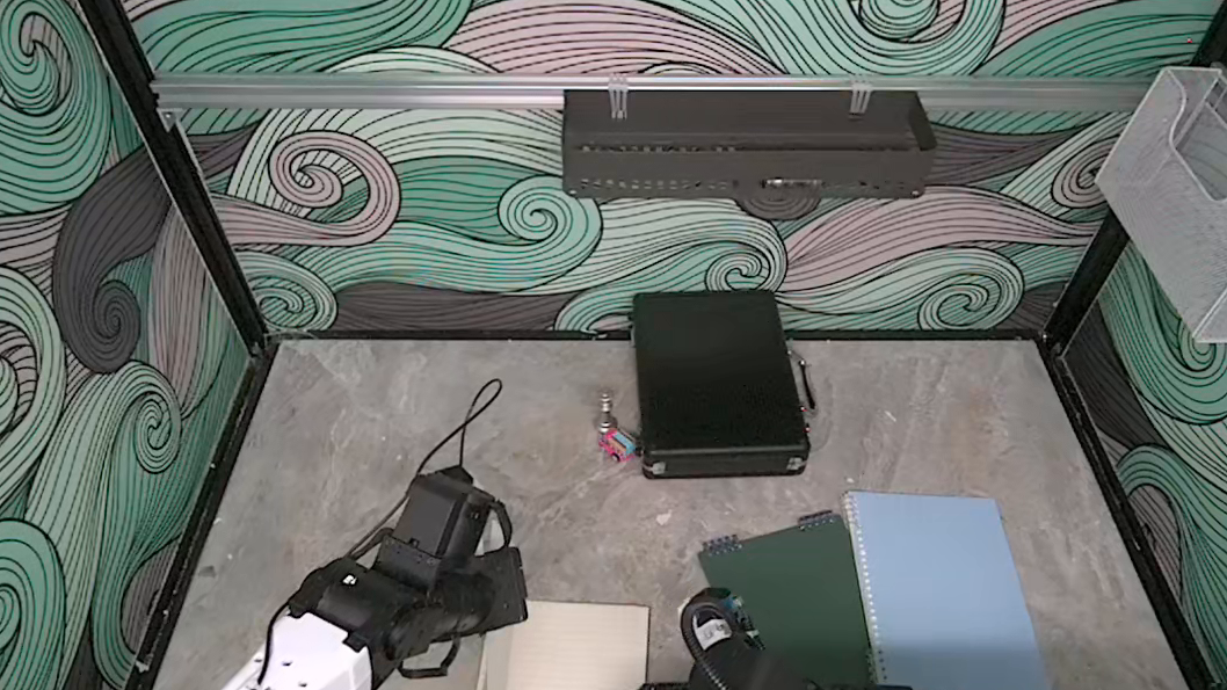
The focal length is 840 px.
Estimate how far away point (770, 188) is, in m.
0.926
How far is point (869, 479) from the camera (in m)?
1.077
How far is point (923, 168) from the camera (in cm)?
90.7
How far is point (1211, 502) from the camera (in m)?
0.968
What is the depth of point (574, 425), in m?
1.140
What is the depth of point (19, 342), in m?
0.794
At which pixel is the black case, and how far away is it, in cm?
(714, 373), 111.8 cm
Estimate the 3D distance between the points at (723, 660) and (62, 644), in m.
0.680
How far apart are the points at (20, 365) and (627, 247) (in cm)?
70.7
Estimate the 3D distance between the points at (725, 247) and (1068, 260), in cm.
48.2
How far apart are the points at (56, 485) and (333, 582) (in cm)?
46.6
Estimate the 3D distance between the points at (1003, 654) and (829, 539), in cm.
22.1
